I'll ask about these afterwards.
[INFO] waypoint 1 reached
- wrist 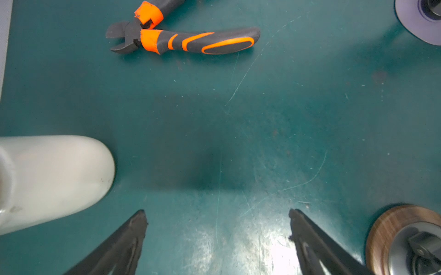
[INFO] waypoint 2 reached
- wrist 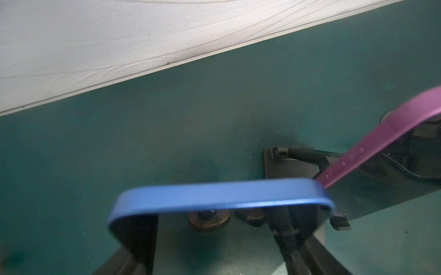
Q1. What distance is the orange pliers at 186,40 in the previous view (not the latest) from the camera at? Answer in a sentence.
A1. The depth is 0.150 m.

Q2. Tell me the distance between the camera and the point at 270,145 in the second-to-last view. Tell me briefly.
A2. About 0.158 m.

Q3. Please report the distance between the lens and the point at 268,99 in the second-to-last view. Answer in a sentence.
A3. It's roughly 0.163 m from the lens.

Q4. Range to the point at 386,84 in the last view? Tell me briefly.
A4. Estimated at 0.251 m.

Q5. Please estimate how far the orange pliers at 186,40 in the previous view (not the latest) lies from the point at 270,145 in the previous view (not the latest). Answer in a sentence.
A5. That's roughly 0.128 m.

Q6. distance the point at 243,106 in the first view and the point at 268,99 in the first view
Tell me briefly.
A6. Approximately 0.028 m.

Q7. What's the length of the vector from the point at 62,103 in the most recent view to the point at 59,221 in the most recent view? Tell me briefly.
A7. approx 0.152 m

